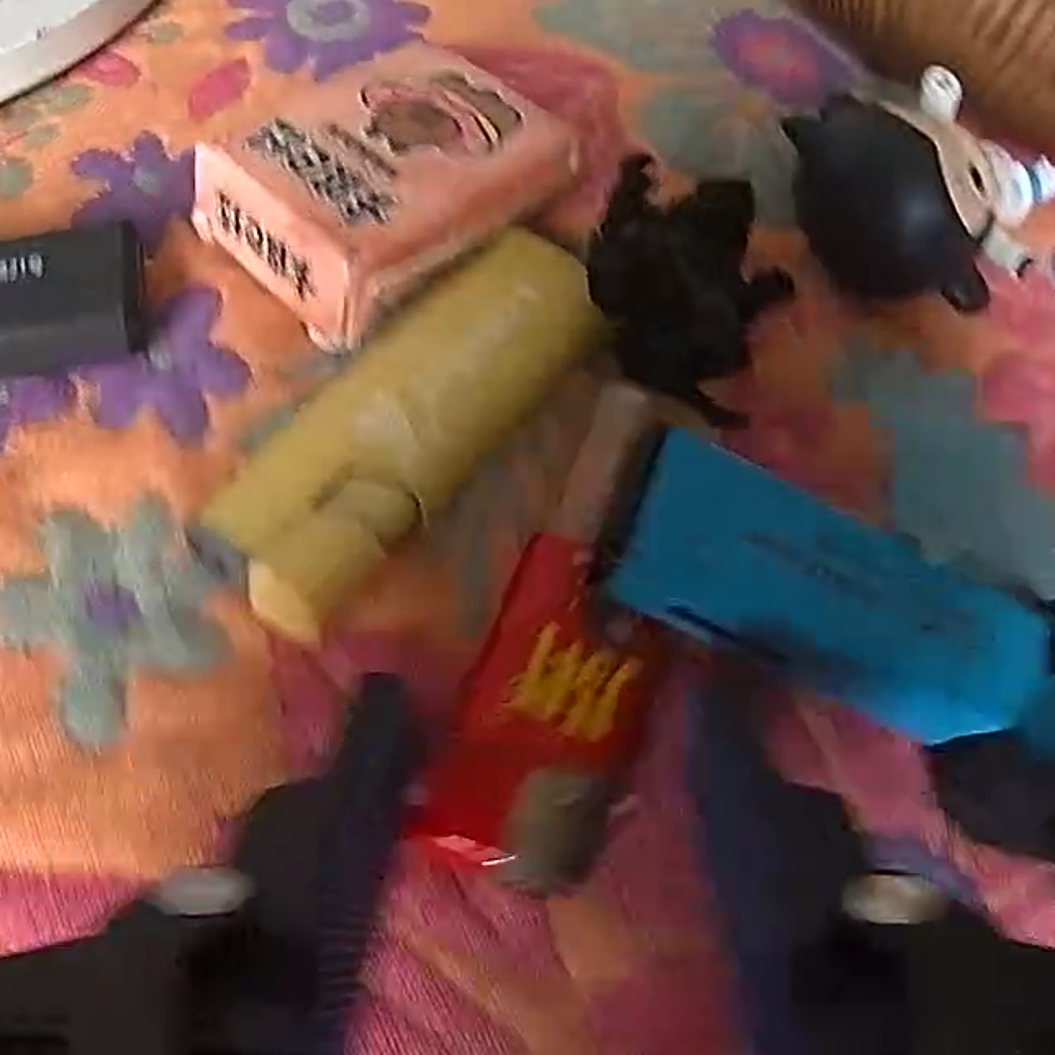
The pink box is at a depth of 0.159 metres.
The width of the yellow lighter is 0.023 metres.
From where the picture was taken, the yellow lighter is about 0.136 metres away.
